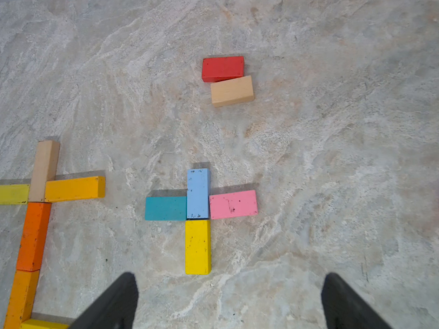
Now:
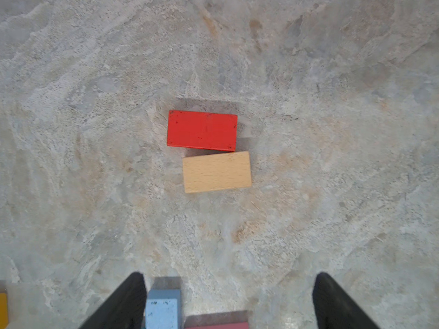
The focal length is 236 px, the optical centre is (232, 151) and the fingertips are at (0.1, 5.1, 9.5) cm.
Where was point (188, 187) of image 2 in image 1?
[214, 100]
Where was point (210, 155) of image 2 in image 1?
[227, 80]
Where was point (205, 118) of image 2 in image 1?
[224, 60]
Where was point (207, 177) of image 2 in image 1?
[226, 93]
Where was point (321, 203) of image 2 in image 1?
[303, 107]
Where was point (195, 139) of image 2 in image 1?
[218, 72]
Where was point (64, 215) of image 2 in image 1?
[141, 128]
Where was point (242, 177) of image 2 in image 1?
[247, 90]
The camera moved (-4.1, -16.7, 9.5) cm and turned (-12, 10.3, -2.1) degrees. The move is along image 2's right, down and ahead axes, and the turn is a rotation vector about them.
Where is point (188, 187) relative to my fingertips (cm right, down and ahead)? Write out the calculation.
Match in image 1: (214, 100)
Lens distortion: small
With the camera's turn undone = (214, 100) rotated by (12, -10.3, 2.1) degrees = (170, 41)
Shift in y = 41 - 187 = -146 px
Pixels from centre = 41 - 151 = -110 px
Depth = (focal length · move down - pixels from centre · move ahead) / shift = (236 · (-16.7) - (-110) · 9.5) / (-146) = (-3941.2 - (-1045)) / (-146) = -2896.2 / (-146) = 19.8 cm
Right of the camera ≈ -3.7 cm
Down from the camera ≈ 2.8 cm
From the fingertips = (right, down, depth) - fingertips = (-3.7, 2.8, 19.8) - (0.1, 5.1, 9.5) = (-3.8, -2.3, 10.3) cm
Would closing now pinch that exact spot? no
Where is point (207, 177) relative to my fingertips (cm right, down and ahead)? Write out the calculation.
Match in image 1: (226, 93)
Lens distortion: small
With the camera's turn undone = (226, 93) rotated by (12, -10.3, 2.1) degrees = (184, 34)
Shift in y = 34 - 177 = -143 px
Pixels from centre = 34 - 151 = -117 px
Depth = (focal length · move down - pixels from centre · move ahead) / shift = (236 · (-16.7) - (-117) · 9.5) / (-143) = (-3941.2 - (-1111.5)) / (-143) = -2829.7 / (-143) = 19.8 cm
Right of the camera ≈ -2.0 cm
Down from the camera ≈ 2.0 cm
From the fingertips = (right, down, depth) - fingertips = (-2.0, 2.0, 19.8) - (0.1, 5.1, 9.5) = (-2.1, -3.1, 10.3) cm
Would closing now pinch that exact spot? no
